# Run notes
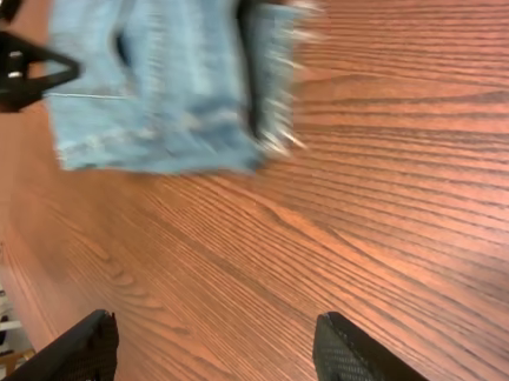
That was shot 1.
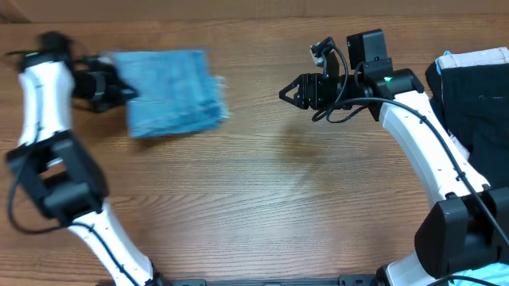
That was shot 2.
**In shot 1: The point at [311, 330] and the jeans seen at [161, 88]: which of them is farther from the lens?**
the jeans seen at [161, 88]

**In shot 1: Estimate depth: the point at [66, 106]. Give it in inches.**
17.2 inches

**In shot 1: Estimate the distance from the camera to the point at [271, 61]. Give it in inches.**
13.9 inches

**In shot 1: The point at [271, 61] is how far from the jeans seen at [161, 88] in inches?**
4.4 inches

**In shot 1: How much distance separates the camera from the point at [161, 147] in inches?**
15.9 inches

